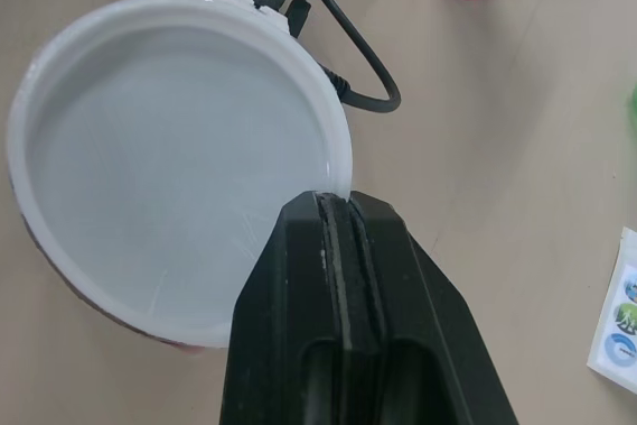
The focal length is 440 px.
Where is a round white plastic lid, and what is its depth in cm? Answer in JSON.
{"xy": [171, 120], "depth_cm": 10.7}
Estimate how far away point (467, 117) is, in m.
0.34
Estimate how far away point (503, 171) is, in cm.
34.9
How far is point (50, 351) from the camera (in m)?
0.19
